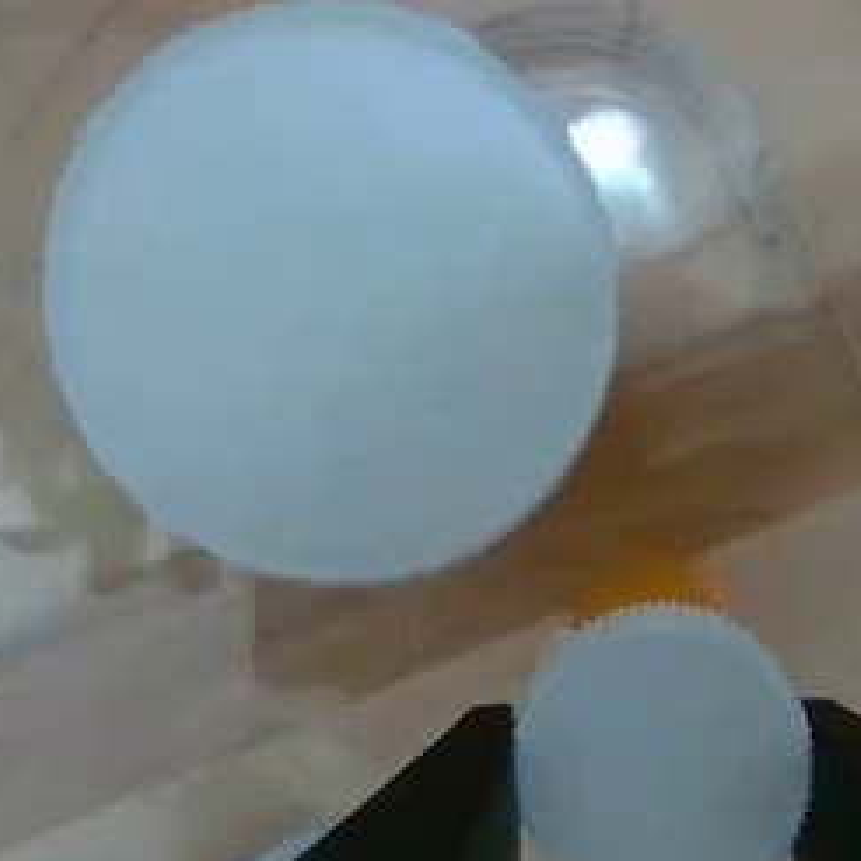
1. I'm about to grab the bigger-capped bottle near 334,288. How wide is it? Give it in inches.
Probably around 1.8 in.
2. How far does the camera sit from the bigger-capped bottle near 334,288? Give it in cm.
The bigger-capped bottle near 334,288 sits about 8.7 cm away.
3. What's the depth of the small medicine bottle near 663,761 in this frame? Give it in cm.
Its depth is about 10.0 cm.
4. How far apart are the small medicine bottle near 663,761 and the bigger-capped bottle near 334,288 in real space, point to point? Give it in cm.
That's roughly 4.8 cm.
